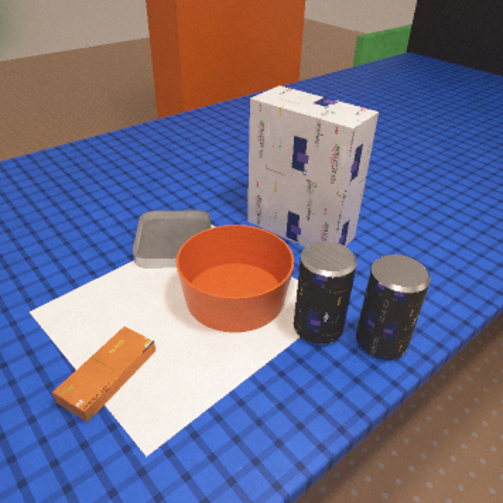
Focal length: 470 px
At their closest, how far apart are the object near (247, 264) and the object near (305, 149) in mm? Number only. 83
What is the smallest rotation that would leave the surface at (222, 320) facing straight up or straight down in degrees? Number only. 82
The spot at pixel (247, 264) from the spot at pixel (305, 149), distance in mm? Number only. 194
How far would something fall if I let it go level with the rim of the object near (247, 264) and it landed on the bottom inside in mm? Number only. 65
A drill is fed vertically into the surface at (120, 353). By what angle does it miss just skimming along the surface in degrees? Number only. 90
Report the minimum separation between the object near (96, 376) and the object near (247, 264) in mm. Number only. 68
